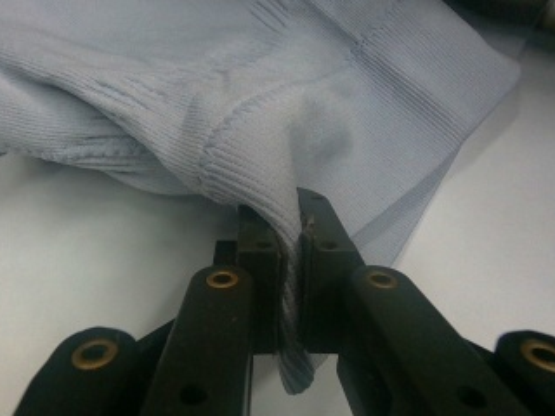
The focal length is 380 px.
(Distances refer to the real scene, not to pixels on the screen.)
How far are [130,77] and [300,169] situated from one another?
6.2 centimetres

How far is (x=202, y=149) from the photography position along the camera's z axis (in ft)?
0.308

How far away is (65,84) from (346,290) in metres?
0.092

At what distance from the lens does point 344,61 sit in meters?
0.168

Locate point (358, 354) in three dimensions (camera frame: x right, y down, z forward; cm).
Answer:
(1.4, 2.7, 7.0)

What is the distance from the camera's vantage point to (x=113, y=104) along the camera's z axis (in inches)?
3.88

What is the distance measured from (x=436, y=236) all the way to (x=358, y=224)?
3.5 cm

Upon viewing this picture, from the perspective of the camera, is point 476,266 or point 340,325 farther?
point 476,266

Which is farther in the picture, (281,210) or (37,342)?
(37,342)

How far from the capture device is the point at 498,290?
0.140m

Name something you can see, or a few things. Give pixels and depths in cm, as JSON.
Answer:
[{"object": "garment", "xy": [259, 174], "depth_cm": 9.3}]

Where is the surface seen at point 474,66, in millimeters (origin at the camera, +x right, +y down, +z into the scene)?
(86, -62, 173)

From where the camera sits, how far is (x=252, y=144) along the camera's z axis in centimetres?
9.5

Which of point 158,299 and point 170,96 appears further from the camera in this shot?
point 158,299

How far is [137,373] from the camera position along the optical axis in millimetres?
59

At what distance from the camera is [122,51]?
0.129 meters

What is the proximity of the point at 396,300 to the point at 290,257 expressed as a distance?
0.094 ft

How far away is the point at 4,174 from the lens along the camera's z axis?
14.9cm
